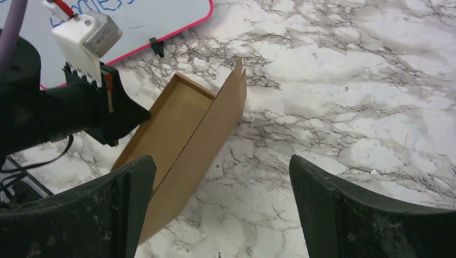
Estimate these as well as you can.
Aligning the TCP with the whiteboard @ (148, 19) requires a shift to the left.
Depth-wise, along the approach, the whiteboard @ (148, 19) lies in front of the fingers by 36.7 cm.
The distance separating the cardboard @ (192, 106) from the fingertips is 27.6 cm.
